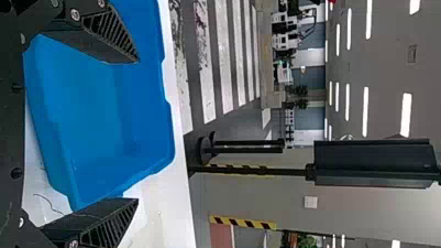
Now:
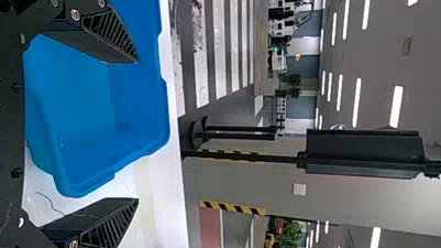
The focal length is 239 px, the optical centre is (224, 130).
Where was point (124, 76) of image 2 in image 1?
[131, 101]
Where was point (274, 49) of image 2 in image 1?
[279, 62]
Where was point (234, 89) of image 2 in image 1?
[241, 104]
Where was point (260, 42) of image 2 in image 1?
[264, 56]
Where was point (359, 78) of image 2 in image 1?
[366, 87]
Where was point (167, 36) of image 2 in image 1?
[171, 60]
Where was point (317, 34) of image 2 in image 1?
[321, 46]
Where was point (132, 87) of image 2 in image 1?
[139, 110]
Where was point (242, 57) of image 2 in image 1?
[247, 72]
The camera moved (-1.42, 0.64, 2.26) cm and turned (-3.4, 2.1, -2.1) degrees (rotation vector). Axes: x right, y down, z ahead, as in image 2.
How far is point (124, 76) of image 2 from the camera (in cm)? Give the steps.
Same point in image 1: (131, 101)
Lens distortion: small
Corrected for the turn = (131, 101) rotated by (3.4, -2.1, 2.1) degrees = (121, 82)
Parallax in y = 82 - 76 = 6 px, too small to triangulate
Estimated depth ≈ 42.9 cm
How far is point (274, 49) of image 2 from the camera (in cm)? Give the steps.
Same point in image 1: (279, 62)
Lens distortion: small
Corrected for the turn = (279, 62) rotated by (3.4, -2.1, 2.1) degrees = (274, 49)
Parallax in x = 274 - 274 = 0 px, too small to triangulate
Estimated depth ≈ 907.0 cm
